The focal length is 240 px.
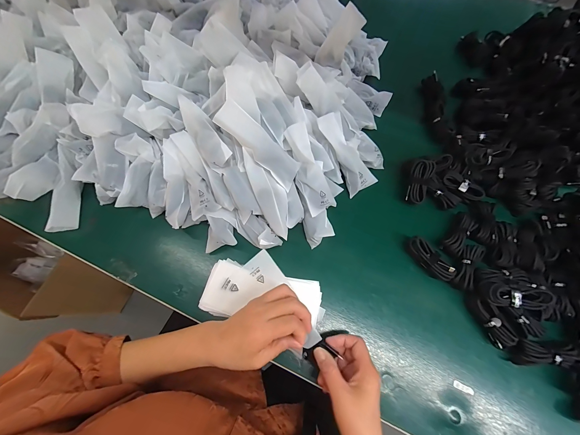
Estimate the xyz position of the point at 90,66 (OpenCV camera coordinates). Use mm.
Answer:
(-332, -252, 408)

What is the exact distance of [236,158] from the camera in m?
0.397

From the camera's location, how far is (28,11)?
486mm

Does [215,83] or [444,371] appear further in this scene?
[215,83]

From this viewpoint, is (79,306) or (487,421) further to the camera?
(79,306)

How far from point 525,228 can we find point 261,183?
45.8cm

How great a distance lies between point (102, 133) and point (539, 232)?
0.728m

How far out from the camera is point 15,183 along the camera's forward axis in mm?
410

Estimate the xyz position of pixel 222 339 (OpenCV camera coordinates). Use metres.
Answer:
(-0.082, 0.148, 0.296)

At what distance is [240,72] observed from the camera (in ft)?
1.190

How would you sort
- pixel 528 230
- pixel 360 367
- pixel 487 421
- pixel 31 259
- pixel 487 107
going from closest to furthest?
1. pixel 360 367
2. pixel 487 421
3. pixel 528 230
4. pixel 487 107
5. pixel 31 259

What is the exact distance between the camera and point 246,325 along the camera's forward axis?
11.45 inches

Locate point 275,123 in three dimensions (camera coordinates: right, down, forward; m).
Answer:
(-0.024, -0.153, 0.396)

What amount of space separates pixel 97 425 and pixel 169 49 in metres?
0.540

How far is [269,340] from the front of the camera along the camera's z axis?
0.928 feet

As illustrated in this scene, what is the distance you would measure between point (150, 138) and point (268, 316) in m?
0.384

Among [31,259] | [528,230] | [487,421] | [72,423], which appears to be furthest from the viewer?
[31,259]

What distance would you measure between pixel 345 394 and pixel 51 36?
2.582 ft

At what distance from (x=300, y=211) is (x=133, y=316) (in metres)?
1.024

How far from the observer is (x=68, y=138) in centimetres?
43.3

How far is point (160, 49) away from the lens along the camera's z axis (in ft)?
1.430

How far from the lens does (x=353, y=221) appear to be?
43.7cm
